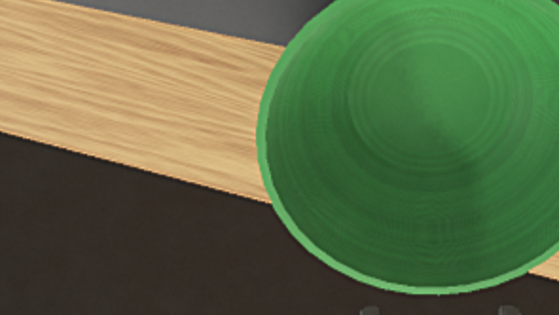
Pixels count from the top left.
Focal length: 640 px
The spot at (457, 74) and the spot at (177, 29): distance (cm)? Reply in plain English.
~10 cm
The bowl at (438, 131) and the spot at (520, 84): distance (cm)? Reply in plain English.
~3 cm
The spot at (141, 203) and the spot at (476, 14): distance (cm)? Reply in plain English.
~63 cm
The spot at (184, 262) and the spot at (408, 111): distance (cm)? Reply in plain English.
~52 cm
